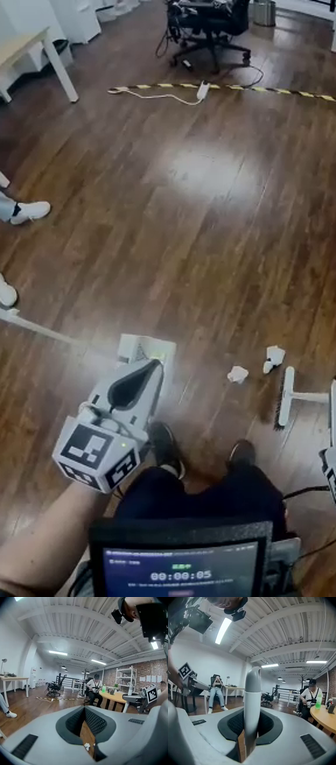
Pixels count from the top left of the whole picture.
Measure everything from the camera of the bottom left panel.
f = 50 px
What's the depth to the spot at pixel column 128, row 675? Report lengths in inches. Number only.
102.4
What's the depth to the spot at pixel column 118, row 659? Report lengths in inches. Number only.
117.7
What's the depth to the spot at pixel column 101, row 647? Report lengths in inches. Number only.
101.3
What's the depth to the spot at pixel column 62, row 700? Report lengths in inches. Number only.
80.1
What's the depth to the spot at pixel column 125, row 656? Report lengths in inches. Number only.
110.9
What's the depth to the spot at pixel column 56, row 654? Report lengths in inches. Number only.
161.8
